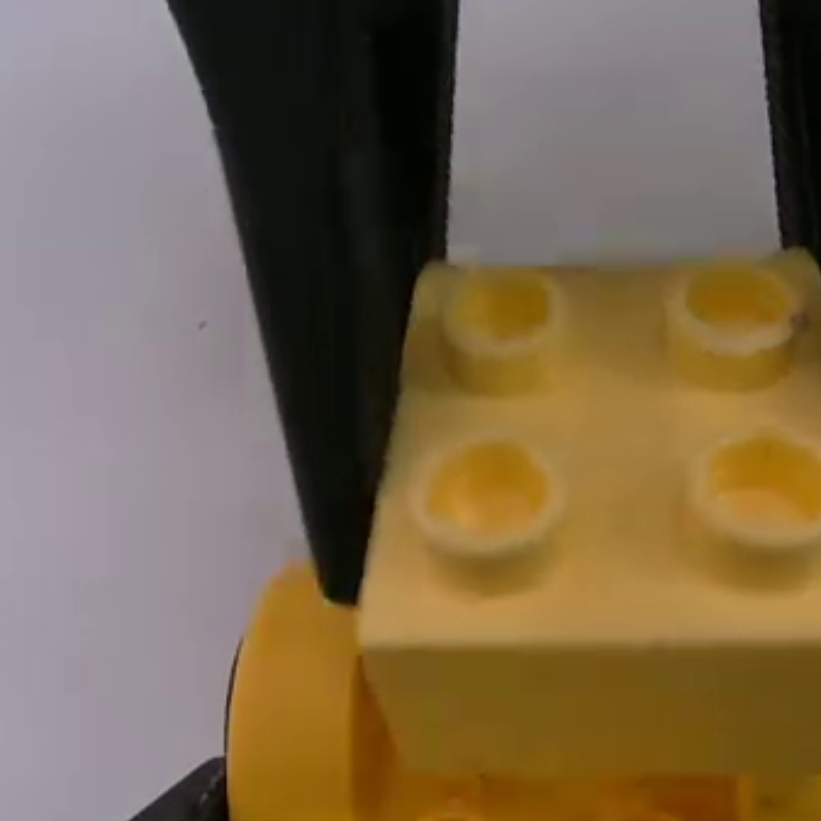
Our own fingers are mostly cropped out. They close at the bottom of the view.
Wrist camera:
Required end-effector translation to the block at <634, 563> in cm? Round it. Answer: right: 1 cm, up: 4 cm, back: 2 cm
